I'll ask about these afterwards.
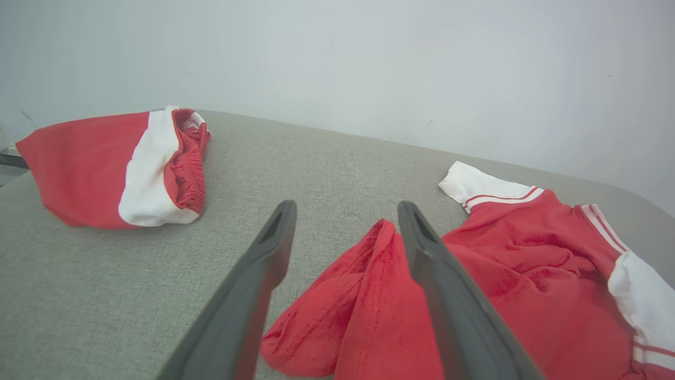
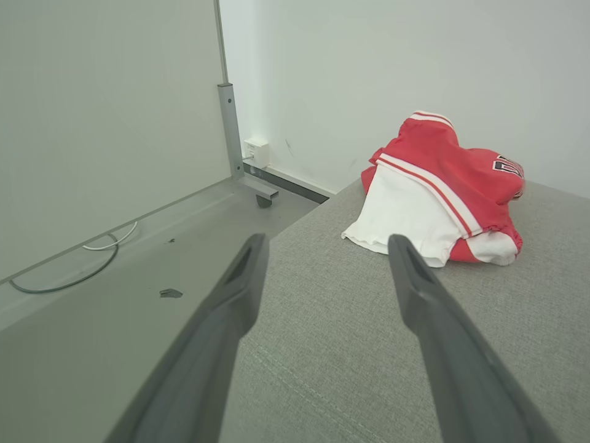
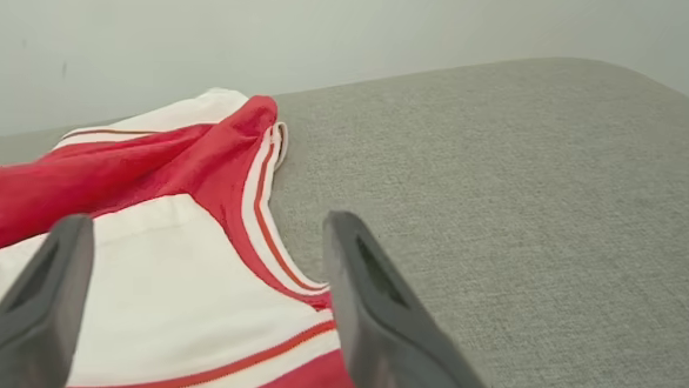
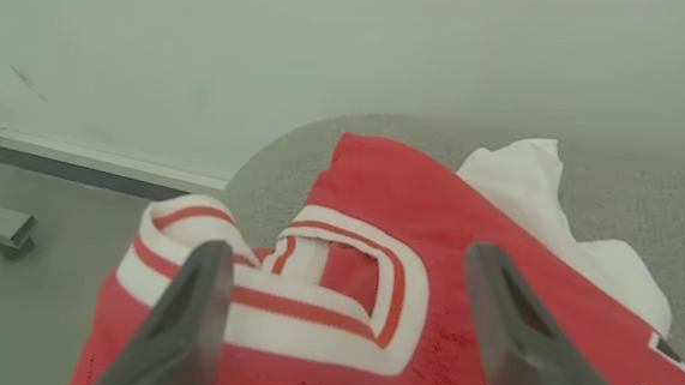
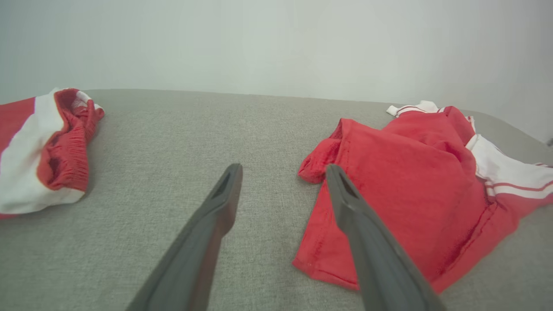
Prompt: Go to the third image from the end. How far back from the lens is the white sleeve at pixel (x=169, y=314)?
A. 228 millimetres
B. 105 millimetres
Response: A

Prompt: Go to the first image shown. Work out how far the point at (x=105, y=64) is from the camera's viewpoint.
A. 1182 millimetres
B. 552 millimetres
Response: B

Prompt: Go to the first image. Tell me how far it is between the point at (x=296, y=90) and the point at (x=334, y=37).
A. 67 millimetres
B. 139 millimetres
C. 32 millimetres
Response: B

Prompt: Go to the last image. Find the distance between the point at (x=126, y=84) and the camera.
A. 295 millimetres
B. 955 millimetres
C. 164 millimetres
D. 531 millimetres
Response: D

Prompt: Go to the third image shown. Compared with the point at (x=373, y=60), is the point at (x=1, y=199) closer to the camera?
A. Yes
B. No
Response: A

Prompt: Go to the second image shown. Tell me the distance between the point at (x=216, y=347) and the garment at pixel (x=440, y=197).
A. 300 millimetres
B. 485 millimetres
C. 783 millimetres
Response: A

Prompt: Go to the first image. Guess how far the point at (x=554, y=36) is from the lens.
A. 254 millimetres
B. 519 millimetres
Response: B

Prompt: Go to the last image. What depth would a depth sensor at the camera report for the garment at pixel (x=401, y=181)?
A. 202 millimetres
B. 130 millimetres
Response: A

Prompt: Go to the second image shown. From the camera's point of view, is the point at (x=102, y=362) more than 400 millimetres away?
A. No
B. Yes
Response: B

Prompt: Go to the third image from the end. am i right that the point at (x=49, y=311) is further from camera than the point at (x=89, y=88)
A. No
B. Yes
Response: A

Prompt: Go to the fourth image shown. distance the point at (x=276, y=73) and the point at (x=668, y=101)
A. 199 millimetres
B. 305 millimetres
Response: B

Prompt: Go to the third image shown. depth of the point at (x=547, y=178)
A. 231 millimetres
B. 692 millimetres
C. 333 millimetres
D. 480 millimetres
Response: C

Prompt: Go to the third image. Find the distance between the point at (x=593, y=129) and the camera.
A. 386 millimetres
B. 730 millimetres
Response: A

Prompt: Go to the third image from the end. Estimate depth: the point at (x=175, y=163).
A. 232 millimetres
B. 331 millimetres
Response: B

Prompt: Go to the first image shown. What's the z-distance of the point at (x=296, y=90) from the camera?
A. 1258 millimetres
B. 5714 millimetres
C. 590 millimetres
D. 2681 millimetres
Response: C

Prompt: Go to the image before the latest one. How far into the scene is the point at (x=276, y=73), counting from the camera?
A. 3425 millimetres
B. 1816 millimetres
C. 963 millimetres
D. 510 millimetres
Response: D

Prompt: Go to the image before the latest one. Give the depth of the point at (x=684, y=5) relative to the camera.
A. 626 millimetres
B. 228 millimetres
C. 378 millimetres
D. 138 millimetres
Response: C

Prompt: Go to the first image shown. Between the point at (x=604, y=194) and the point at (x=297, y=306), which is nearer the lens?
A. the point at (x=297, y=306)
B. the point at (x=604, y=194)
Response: A

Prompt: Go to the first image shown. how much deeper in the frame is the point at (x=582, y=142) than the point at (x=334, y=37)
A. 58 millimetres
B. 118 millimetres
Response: B

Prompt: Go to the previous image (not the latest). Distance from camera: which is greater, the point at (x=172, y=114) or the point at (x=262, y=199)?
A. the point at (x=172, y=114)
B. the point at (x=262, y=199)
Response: A

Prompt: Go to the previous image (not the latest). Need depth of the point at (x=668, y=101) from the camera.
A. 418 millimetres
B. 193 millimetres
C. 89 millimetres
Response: A

